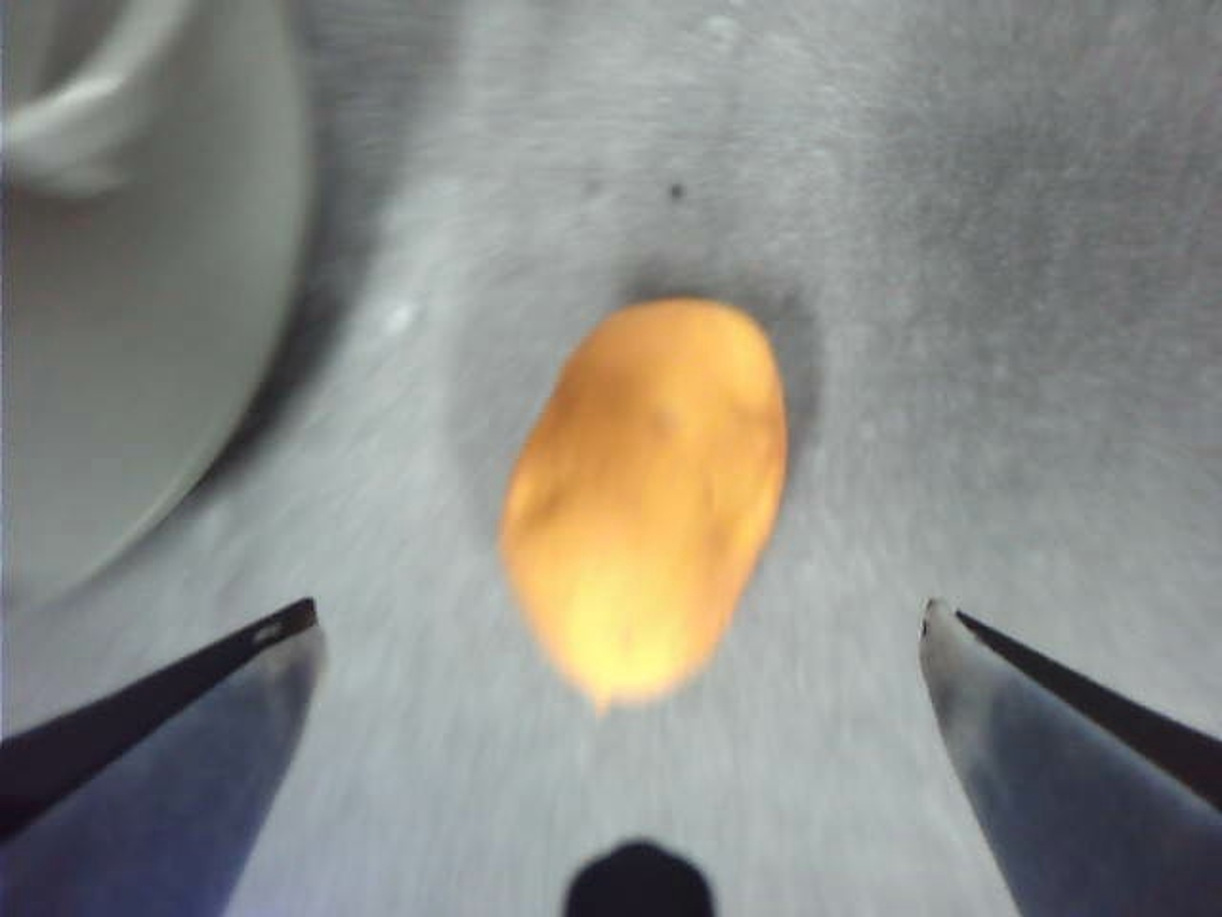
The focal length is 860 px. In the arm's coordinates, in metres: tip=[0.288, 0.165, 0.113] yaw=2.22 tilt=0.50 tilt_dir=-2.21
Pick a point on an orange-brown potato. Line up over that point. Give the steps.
Orange-brown potato: at (646, 482)
Spot straight below the gripper: (660, 602)
Gap right in the picture ≈ -0.003 m
Gap up in the picture ≈ 0.026 m
Picture right, in the arm's axes = (cos(yaw), sin(yaw)) = (cos(2.22), sin(2.22)) = (-0.605, 0.797)
Picture up, in the arm's axes = (-sin(yaw), cos(yaw)) = (-0.797, -0.605)
Move = gap right · picture right + gap up · picture up = -0.003 · (-0.605, 0.797) + 0.026 · (-0.797, -0.605) = (-0.019, -0.018) m
Goal = tip + move = (0.288, 0.165) + (-0.019, -0.018) = (0.269, 0.147) m
Distance to move = √((-0.019)² + (-0.018)²) = 0.026 m
Lined up before moving (within 0.02 m)? 0.026 ≥ 0.02, so no
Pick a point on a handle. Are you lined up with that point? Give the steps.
Handle: at (65, 138)
Spot straight below the gripper: (660, 602)
Gap right in the picture ≈ -0.091 m
Gap up in the picture ≈ 0.078 m
Picture right, in the arm's axes = (cos(yaw), sin(yaw)) = (cos(2.22), sin(2.22)) = (-0.605, 0.797)
Picture up, in the arm's axes = (-sin(yaw), cos(yaw)) = (-0.797, -0.605)
Move = gap right · picture right + gap up · picture up = -0.091 · (-0.605, 0.797) + 0.078 · (-0.797, -0.605) = (-0.007, -0.120) m
Goal = tip + move = (0.288, 0.165) + (-0.007, -0.120) = (0.281, 0.045) m
Distance to move = √((-0.007)² + (-0.120)²) = 0.120 m
Lined up (within 0.02 m)? 0.120 ≥ 0.02, so no
